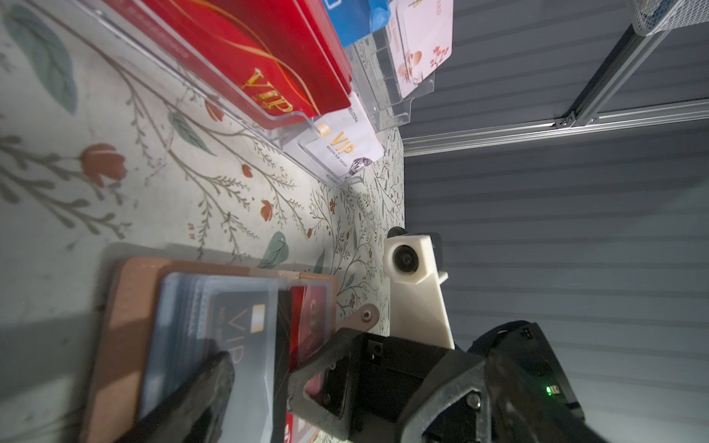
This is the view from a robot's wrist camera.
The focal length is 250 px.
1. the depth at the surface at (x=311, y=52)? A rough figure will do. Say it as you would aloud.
four inches
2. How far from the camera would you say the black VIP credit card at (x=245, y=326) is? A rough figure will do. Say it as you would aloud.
four inches
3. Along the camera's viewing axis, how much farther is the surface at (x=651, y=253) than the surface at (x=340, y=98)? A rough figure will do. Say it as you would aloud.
seventeen inches
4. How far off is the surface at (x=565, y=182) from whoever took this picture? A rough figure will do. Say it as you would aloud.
twenty-six inches
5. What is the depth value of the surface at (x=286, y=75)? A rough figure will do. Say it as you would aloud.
four inches
